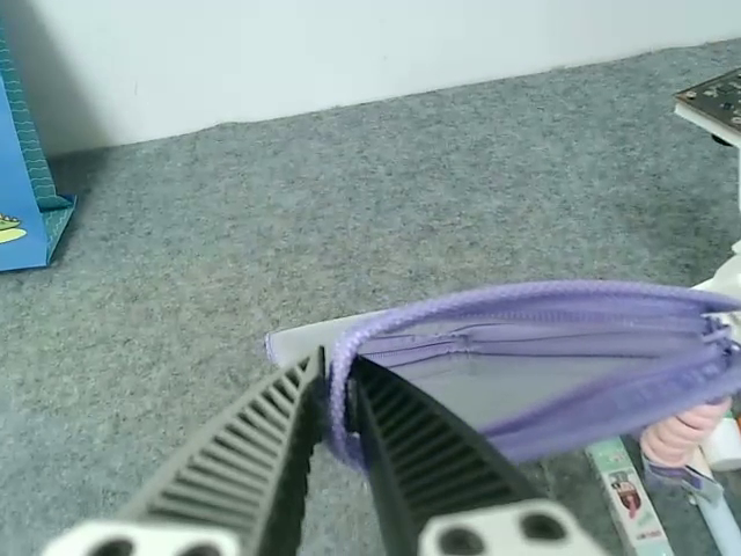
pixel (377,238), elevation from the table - 0.0cm
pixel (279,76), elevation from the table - 3.6cm
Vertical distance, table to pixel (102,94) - 4.9cm
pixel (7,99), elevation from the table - 10.1cm
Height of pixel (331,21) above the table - 7.5cm
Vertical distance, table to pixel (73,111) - 3.8cm
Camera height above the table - 29.1cm
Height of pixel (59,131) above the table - 2.1cm
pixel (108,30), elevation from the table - 9.9cm
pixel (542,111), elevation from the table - 0.0cm
